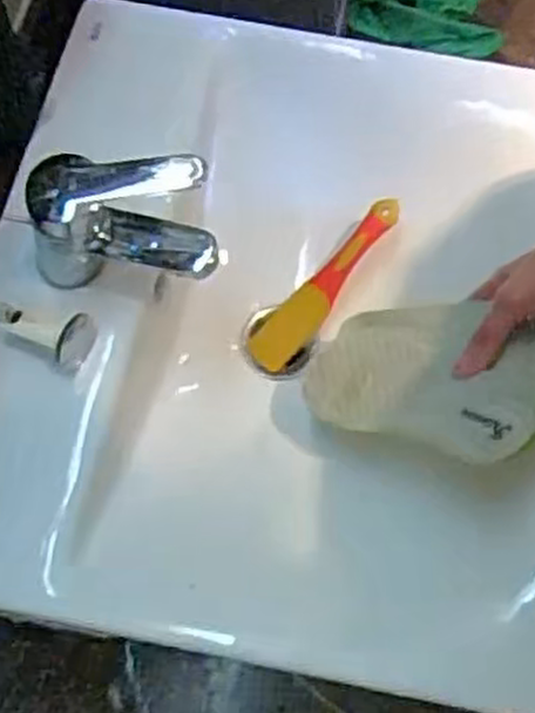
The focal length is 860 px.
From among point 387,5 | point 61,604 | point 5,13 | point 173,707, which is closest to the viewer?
point 61,604

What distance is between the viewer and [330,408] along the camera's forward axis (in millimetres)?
579

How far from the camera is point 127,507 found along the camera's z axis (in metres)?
0.57

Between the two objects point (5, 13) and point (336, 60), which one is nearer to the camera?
point (5, 13)

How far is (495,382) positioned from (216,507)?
205 mm

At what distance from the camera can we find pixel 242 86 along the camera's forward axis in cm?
69.6

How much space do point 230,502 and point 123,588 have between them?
0.09 m

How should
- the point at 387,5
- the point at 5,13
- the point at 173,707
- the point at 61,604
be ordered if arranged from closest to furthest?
the point at 61,604 → the point at 5,13 → the point at 173,707 → the point at 387,5

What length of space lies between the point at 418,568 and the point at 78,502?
22.8cm

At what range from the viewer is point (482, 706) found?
52.2 cm

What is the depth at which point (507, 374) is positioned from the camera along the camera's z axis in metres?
0.53

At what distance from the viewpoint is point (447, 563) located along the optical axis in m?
0.59

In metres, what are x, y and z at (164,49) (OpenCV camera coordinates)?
(-0.081, -0.245, 0.677)

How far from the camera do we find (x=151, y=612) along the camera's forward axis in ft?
1.77

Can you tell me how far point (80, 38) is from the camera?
67.2 centimetres

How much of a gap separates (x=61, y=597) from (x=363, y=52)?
458 mm

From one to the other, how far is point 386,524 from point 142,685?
0.21 metres

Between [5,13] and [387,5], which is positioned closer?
[5,13]

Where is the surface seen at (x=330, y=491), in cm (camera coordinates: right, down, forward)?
(4.6, 9.6, 62.9)

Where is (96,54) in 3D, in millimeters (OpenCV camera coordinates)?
(-135, -241, 680)

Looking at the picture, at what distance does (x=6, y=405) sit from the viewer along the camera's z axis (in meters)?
0.58

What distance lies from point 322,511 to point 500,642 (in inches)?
5.73

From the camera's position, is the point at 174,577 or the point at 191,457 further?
the point at 191,457
